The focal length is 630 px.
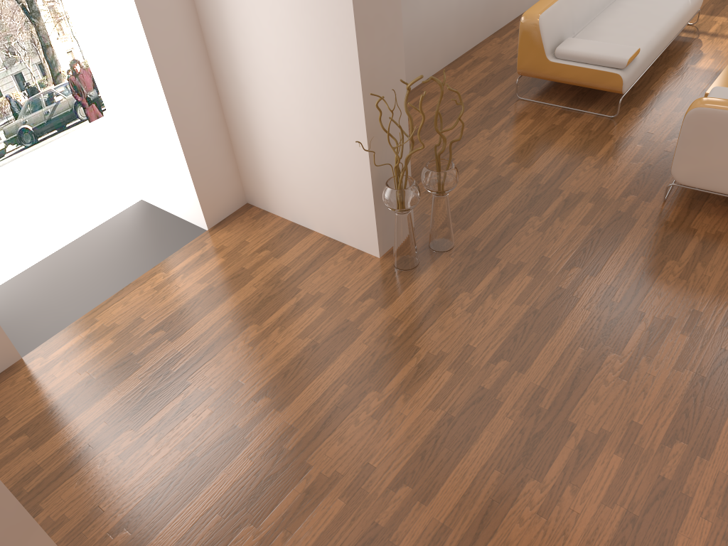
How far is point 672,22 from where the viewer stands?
198 inches

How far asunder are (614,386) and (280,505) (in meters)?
1.54

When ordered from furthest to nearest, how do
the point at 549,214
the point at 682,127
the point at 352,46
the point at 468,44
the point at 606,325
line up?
the point at 468,44, the point at 549,214, the point at 682,127, the point at 606,325, the point at 352,46

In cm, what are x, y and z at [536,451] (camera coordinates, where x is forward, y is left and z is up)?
(260, -71, -74)

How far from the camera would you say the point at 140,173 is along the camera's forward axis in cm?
419

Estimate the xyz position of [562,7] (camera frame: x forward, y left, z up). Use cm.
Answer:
(476, -150, 200)

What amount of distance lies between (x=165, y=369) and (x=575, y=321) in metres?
2.06

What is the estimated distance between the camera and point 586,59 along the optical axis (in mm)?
4515

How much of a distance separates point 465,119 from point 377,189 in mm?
1761

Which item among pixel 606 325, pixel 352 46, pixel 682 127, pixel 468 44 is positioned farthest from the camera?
pixel 468 44

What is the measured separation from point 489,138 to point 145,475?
3.20 metres

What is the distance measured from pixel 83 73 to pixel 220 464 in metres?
3.93

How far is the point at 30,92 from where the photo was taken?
495cm

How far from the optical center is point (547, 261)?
3488mm

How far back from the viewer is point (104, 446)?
2.84 metres

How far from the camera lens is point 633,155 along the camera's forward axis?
4.22 m

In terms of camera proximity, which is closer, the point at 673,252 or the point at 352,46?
the point at 352,46

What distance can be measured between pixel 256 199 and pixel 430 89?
1.99m

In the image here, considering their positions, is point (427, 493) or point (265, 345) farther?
point (265, 345)

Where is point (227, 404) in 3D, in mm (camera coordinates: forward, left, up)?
(2946, 636, -616)

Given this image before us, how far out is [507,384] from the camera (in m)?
2.88

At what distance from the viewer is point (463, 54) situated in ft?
18.9

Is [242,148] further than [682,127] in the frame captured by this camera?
Yes
